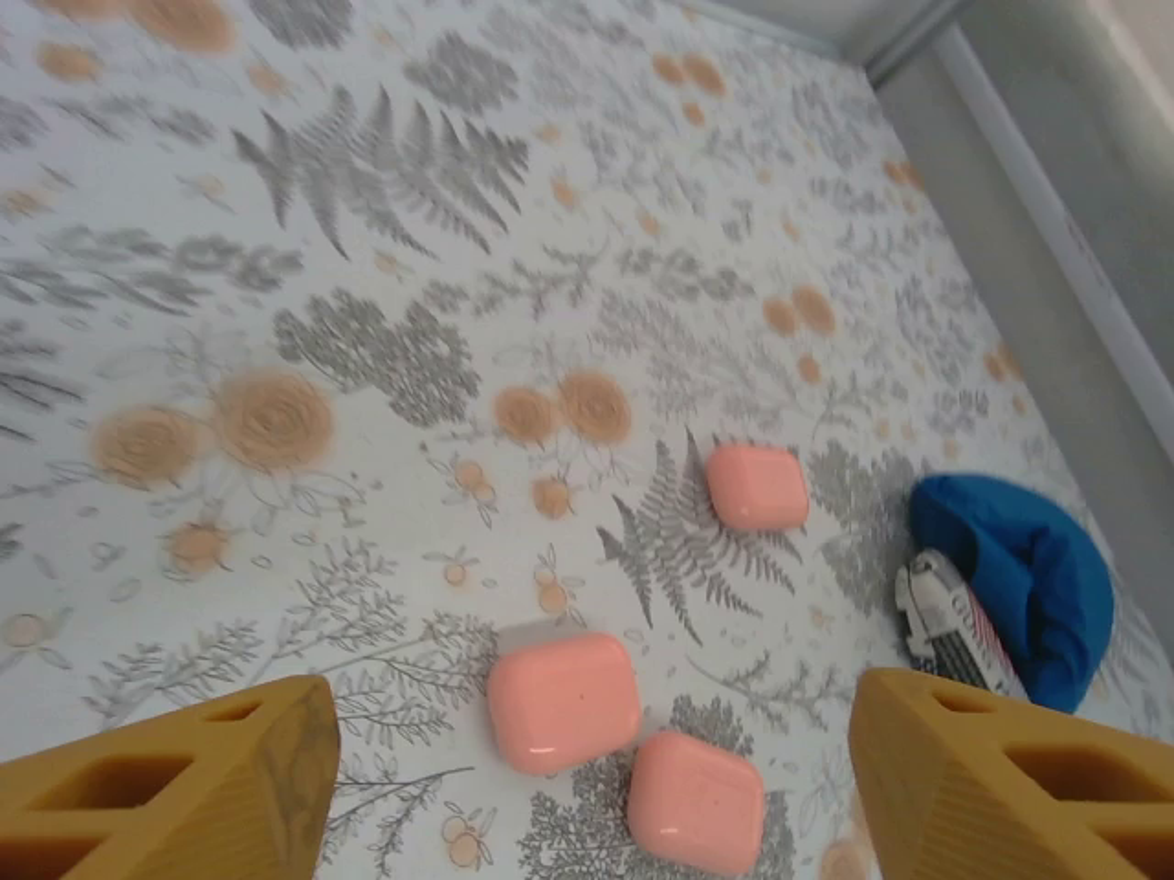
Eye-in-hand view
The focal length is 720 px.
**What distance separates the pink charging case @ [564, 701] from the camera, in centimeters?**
about 26.0 cm

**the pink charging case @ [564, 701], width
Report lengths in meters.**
about 0.056 m

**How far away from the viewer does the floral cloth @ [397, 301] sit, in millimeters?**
about 314 mm

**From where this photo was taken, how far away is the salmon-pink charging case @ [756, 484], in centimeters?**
about 35.7 cm

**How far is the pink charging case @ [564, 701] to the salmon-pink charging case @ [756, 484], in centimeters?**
about 15.3 cm

